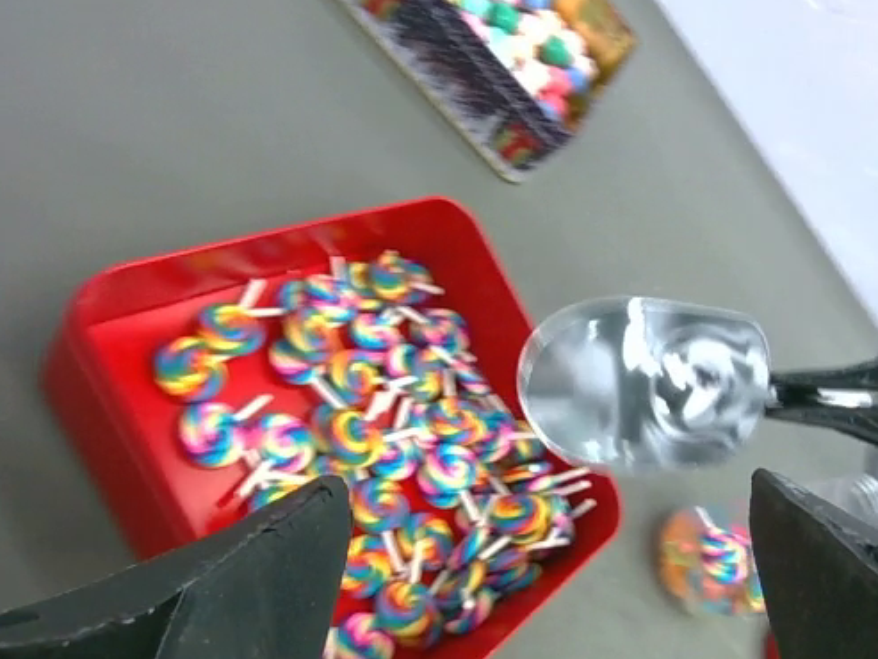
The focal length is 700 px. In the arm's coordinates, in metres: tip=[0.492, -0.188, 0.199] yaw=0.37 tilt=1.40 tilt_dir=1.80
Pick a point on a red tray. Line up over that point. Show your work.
Red tray: pixel (138, 305)
Spot straight below the gripper: (264, 608)
Offset right in the picture ≈ -0.074 m
Offset up in the picture ≈ 0.102 m
Picture right, in the arm's axes = (cos(yaw), sin(yaw)) = (cos(0.37), sin(0.37)) = (0.932, 0.362)
Picture up, in the arm's axes = (-sin(yaw), cos(yaw)) = (-0.362, 0.932)
Move = offset right × picture right + offset up × picture up = -0.074 × (0.932, 0.362) + 0.102 × (-0.362, 0.932) = (-0.106, 0.068) m
Goal = tip + move = (0.492, -0.188) + (-0.106, 0.068) = (0.386, -0.120) m
Distance to move = √((-0.106)² + 0.068²) = 0.126 m
Already lined up (within 0.02 m)? 0.126 ≥ 0.02, so no
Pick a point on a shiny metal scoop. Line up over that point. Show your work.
Shiny metal scoop: pixel (636, 385)
Spot straight below the gripper: (264, 608)
Offset right in the picture ≈ 0.065 m
Offset up in the picture ≈ 0.060 m
Picture right, in the arm's axes = (cos(yaw), sin(yaw)) = (cos(0.37), sin(0.37)) = (0.932, 0.362)
Picture up, in the arm's axes = (-sin(yaw), cos(yaw)) = (-0.362, 0.932)
Move = offset right × picture right + offset up × picture up = 0.065 × (0.932, 0.362) + 0.060 × (-0.362, 0.932) = (0.039, 0.079) m
Goal = tip + move = (0.492, -0.188) + (0.039, 0.079) = (0.531, -0.109) m
Distance to move = √(0.039² + 0.079²) = 0.088 m
Already lined up (within 0.02 m)? 0.088 ≥ 0.02, so no
